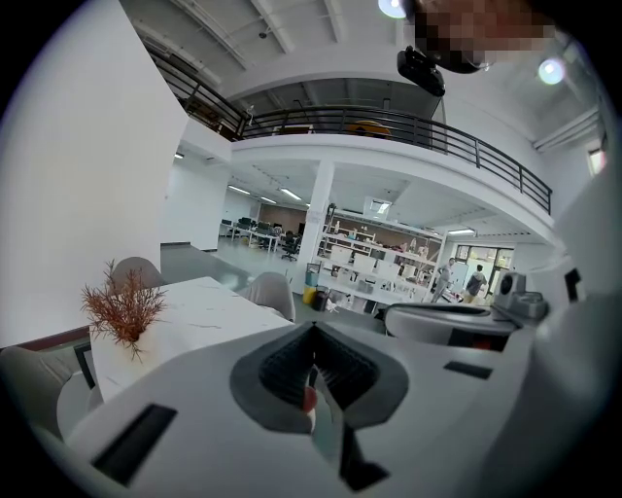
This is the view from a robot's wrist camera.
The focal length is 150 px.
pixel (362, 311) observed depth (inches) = 98
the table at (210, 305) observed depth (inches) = 23
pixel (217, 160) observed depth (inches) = 126
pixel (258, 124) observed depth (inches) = 112
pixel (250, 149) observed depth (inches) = 104
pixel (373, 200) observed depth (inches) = 81
